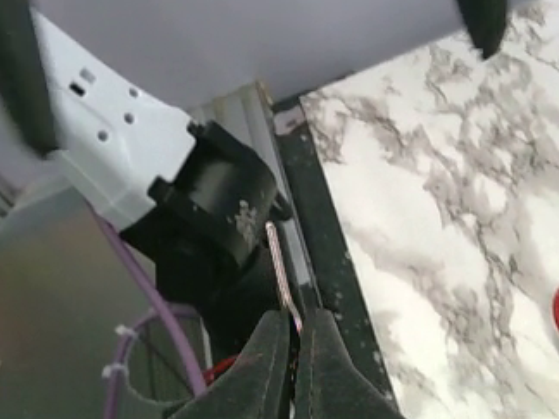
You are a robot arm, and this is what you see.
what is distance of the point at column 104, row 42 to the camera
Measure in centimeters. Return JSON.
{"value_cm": 65.1}
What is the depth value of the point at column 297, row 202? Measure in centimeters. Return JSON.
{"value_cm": 56.6}
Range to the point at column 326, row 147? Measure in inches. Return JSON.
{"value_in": 23.4}
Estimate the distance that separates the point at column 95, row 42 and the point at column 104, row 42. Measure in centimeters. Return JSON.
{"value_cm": 0.8}
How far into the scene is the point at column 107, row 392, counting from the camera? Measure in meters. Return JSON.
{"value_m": 0.492}
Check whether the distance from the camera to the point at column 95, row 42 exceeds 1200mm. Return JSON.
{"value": false}
